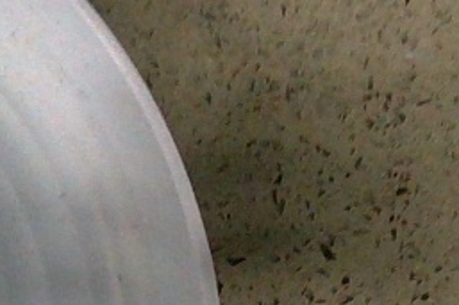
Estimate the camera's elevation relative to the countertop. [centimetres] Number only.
14.9
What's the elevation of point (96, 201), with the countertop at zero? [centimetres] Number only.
1.5
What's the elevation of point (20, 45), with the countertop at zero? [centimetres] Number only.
2.0
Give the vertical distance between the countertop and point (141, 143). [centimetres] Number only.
2.8
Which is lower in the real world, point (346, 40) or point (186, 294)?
point (346, 40)
